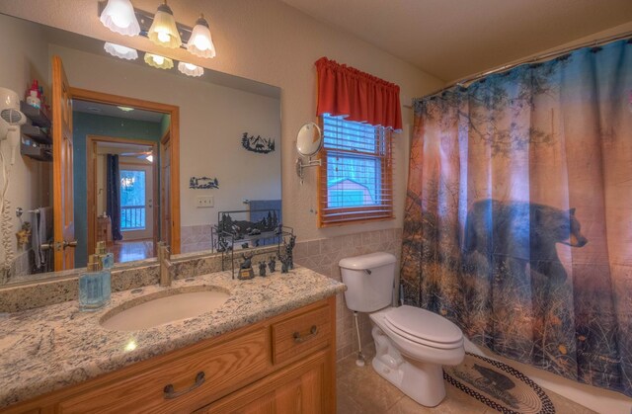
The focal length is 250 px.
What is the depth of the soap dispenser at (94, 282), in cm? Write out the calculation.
Edges: (95, 254), (94, 310)
True size ≈ 19.4 cm
Apparent size = √((95 − 94)² + (310 − 254)²) = 56 px
Depth = focal length × true size ÷ apparent size = 250 × 19.4 ÷ 56 = 86.6 cm
